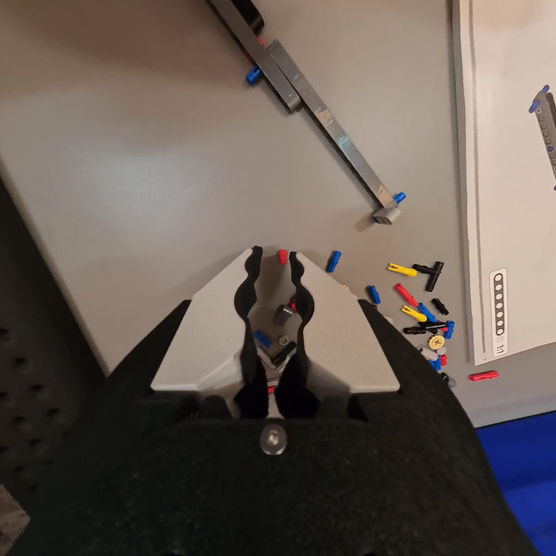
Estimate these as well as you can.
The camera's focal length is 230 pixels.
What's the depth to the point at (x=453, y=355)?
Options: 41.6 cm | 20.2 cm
20.2 cm
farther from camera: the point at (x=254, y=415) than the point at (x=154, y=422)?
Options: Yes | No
Yes
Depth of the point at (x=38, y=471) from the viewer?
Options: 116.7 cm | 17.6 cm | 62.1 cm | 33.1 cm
17.6 cm
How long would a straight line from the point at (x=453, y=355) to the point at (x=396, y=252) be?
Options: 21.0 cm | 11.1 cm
11.1 cm
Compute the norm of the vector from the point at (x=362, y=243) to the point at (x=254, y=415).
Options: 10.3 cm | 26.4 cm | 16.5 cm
16.5 cm
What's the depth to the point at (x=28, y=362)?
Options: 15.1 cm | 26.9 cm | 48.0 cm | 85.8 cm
15.1 cm
